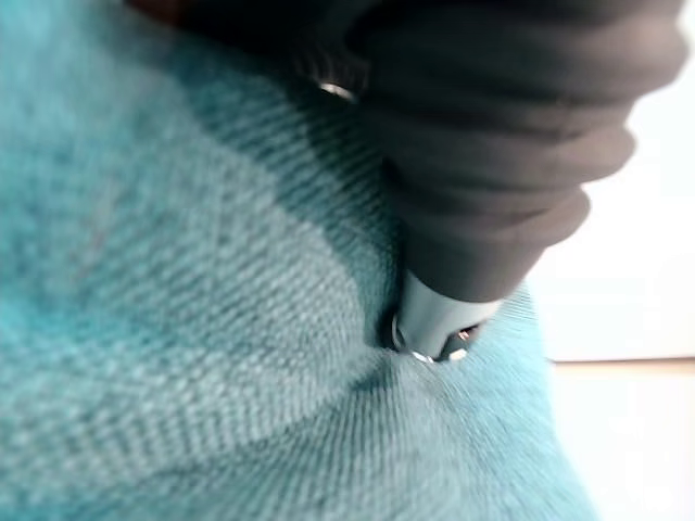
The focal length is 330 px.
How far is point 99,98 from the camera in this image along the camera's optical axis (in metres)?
0.055

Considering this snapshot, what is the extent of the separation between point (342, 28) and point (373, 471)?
88 mm

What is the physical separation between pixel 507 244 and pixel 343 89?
0.048 metres

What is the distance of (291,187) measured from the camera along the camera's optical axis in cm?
6.6

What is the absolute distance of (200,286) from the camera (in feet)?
0.199

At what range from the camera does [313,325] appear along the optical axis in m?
0.074

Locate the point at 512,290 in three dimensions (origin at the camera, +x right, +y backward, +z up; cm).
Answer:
(3.6, -7.7, -0.5)

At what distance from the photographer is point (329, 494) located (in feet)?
0.208

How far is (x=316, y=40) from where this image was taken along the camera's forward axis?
0.065 metres

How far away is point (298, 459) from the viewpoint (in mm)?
65

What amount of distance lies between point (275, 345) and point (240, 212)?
28 millimetres

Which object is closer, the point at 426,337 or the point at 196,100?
the point at 196,100

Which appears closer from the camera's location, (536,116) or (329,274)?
(536,116)

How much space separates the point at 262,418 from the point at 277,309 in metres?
0.022

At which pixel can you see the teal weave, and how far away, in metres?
(164, 327), 0.058 metres

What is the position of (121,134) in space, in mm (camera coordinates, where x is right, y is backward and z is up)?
(-41, -57, 23)

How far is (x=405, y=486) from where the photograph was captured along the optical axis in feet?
0.232
